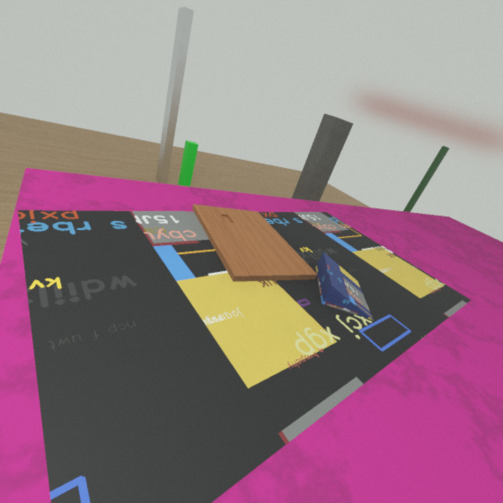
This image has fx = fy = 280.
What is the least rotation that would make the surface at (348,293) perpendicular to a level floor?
67 deg

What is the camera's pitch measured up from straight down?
62 deg

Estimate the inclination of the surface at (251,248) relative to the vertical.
90 deg

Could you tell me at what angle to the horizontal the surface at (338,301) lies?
90 deg

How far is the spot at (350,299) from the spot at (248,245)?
0.16 meters

